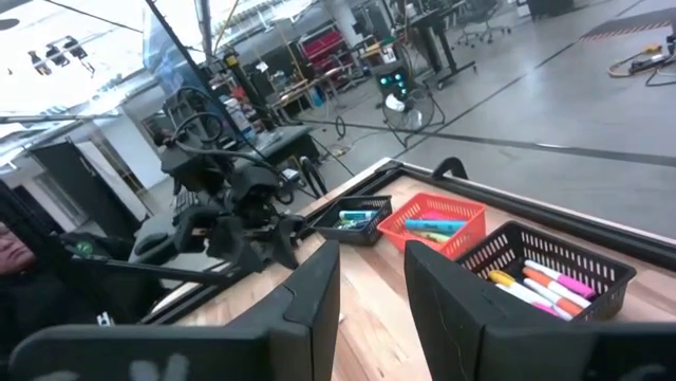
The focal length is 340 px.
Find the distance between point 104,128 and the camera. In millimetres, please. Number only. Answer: 4041
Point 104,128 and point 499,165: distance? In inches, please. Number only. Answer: 168.9
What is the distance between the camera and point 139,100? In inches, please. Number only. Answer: 161.6
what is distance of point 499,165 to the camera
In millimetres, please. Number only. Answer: 2362
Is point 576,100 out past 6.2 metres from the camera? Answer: nope
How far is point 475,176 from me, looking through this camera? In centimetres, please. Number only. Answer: 239.2
